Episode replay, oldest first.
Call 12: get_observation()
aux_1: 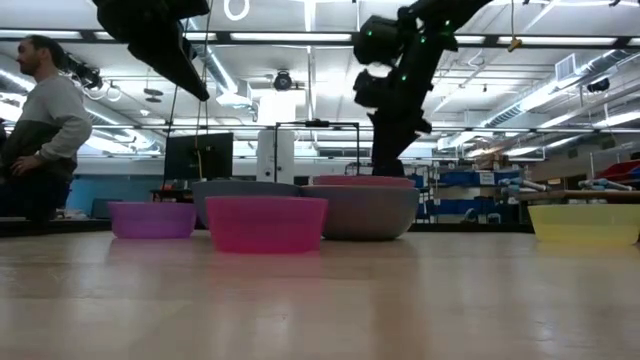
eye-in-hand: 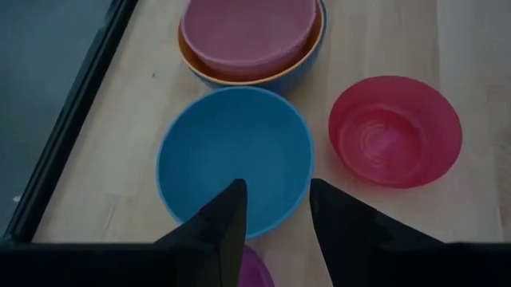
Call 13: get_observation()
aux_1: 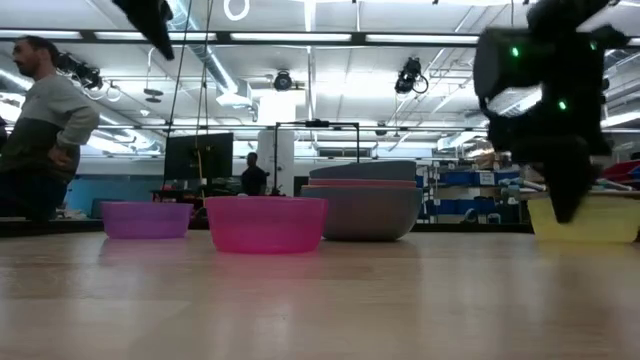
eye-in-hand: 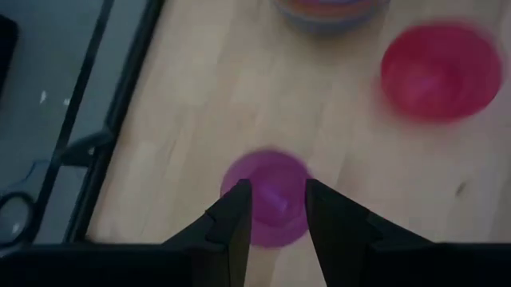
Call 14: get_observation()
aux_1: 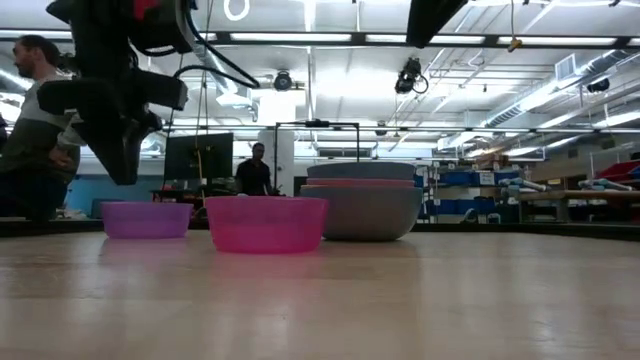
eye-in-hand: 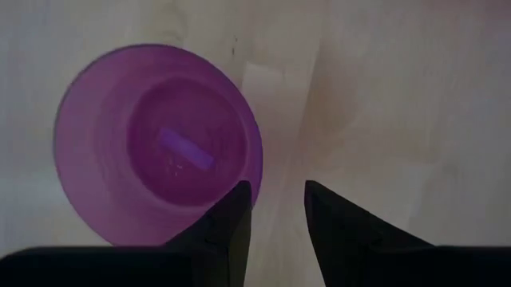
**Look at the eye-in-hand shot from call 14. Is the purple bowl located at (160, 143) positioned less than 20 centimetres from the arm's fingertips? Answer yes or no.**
yes

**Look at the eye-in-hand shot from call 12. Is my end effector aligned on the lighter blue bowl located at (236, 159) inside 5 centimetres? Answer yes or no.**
no

